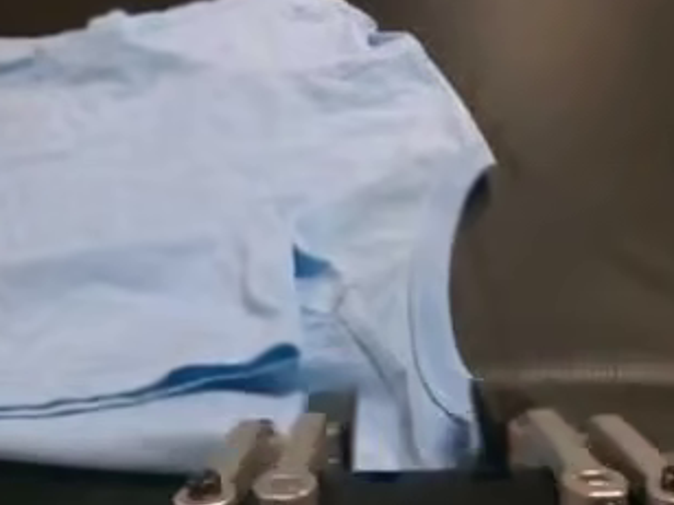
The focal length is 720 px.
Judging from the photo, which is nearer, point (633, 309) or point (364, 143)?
point (633, 309)

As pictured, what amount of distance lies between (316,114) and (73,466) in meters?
0.226

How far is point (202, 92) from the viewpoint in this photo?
42.8 cm

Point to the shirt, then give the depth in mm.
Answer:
(49,210), 338 mm

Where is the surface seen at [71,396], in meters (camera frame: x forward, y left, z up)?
(0.271, 0.097, -0.053)

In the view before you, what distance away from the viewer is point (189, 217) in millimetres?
331

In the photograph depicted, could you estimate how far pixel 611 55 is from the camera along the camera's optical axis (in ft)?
1.421

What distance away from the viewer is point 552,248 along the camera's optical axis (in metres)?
0.321

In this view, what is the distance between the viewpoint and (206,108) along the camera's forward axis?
1.369 ft

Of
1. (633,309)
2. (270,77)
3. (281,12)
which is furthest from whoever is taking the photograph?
(281,12)

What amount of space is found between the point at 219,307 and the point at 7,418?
0.272 feet

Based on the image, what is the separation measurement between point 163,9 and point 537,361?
39.1 cm

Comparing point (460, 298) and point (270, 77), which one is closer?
point (460, 298)

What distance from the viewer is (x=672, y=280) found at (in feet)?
0.985

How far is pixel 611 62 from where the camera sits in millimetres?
427

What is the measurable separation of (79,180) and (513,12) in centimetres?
30.4

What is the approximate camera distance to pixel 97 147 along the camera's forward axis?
390 millimetres

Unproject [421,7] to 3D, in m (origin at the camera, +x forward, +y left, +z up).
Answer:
(0.499, -0.060, 0.172)
